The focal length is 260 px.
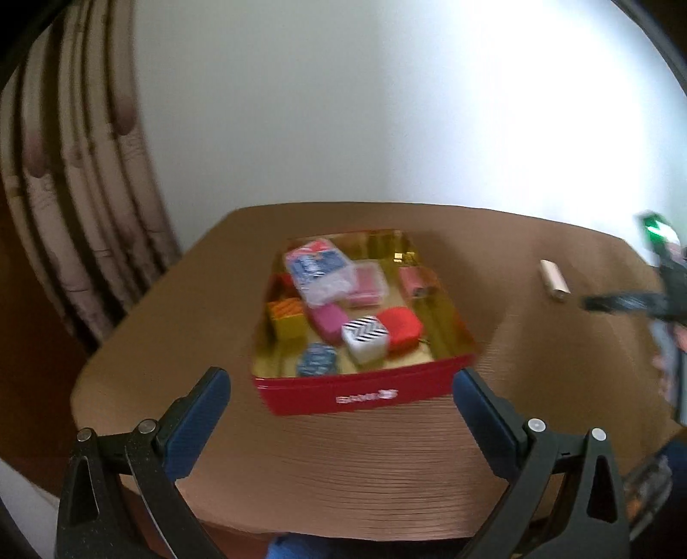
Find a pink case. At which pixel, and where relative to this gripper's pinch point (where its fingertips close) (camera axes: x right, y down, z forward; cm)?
(329, 320), offset (-1.4, -0.5, 15.9)

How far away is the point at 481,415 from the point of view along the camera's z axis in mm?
77

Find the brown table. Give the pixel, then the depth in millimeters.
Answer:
(171, 310), 345 millimeters

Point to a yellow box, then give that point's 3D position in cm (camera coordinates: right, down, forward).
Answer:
(288, 320), at (-5.6, 2.9, 27.3)

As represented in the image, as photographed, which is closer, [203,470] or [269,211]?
[203,470]

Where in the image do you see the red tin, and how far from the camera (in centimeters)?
(365, 397), 21.2 centimeters

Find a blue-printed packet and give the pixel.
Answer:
(315, 268)

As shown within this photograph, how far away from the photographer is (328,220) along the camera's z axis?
54.3 cm

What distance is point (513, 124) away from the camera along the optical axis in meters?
0.387

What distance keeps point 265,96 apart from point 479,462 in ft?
2.396

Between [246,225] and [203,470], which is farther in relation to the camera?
[246,225]

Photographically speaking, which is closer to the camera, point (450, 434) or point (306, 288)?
point (450, 434)

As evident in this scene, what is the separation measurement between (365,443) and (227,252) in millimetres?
424

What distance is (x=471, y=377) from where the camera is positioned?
90mm

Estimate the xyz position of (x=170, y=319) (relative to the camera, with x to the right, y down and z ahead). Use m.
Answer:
(-0.255, 0.038, 0.328)

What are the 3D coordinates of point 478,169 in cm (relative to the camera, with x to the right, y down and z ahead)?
(30.0, -27.5, 47.7)

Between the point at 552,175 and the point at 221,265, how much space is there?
74.7 centimetres

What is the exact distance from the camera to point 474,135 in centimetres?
43.2

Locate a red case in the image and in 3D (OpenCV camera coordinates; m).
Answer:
(401, 326), at (0.063, 0.034, 0.270)

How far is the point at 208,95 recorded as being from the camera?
18.28 inches

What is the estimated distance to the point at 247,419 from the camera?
21.6 cm

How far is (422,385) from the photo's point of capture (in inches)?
8.33

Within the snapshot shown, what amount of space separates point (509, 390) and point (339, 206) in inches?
20.56
